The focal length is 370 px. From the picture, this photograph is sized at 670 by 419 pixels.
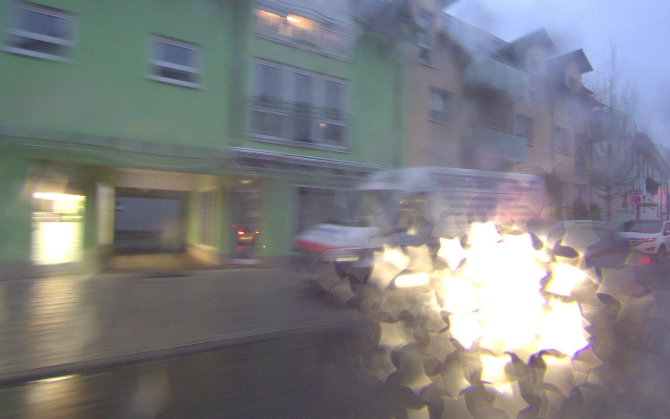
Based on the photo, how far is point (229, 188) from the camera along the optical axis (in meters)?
10.7

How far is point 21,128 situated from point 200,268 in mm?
4602

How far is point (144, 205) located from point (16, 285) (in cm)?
2064

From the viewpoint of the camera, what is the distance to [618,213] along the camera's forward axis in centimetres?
2643

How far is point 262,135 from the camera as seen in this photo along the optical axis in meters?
10.0

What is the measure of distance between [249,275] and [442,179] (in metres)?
4.75

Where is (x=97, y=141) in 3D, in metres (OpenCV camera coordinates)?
(-5.29, -1.45, 8.21)

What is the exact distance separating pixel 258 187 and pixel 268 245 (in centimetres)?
161

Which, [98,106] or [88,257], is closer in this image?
[98,106]

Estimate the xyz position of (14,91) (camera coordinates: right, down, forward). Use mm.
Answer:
(-6529, -2308, 7516)

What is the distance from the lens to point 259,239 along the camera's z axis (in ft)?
33.3

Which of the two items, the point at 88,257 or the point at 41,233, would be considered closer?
the point at 41,233

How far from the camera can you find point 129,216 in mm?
25969

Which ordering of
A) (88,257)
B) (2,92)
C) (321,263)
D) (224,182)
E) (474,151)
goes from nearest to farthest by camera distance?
1. (321,263)
2. (2,92)
3. (88,257)
4. (224,182)
5. (474,151)

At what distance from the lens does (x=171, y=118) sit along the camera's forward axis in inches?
352

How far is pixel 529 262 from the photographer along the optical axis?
4.23 meters

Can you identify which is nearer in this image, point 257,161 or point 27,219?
point 27,219

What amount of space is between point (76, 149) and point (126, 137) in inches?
39.0

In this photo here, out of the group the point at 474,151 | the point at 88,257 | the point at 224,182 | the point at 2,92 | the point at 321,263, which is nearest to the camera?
the point at 321,263

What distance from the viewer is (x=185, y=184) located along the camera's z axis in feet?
47.2

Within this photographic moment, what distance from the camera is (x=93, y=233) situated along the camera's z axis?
912 cm

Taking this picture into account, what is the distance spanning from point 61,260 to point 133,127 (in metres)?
3.44

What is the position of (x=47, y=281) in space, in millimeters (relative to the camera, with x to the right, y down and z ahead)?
(-6034, 1440, 7697)
